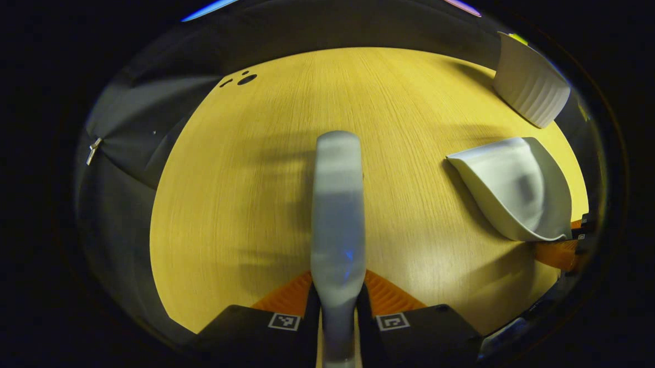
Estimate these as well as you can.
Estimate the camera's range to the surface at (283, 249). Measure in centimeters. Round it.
Depth: 17 centimeters.
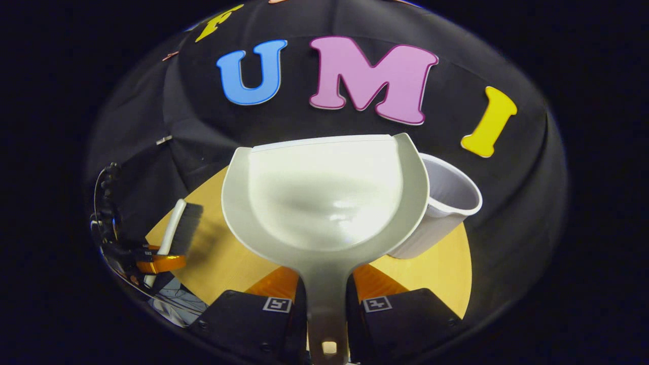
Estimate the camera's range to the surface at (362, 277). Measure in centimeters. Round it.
Depth: 10 centimeters.
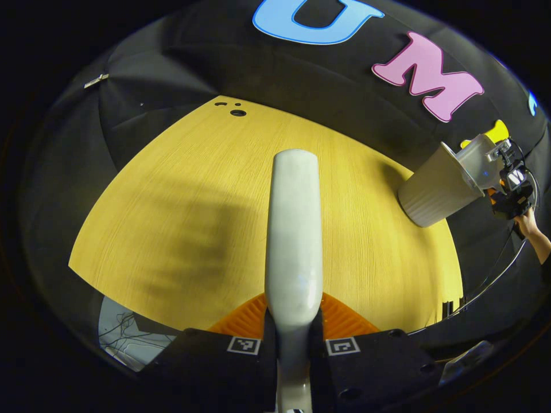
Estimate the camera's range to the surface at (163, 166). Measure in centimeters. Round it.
Depth: 33 centimeters.
